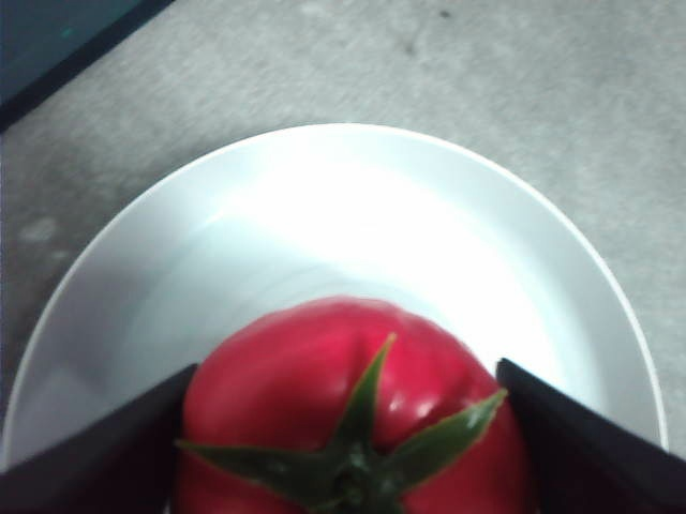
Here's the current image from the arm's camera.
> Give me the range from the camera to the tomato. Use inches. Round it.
4 in
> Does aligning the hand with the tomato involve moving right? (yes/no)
no
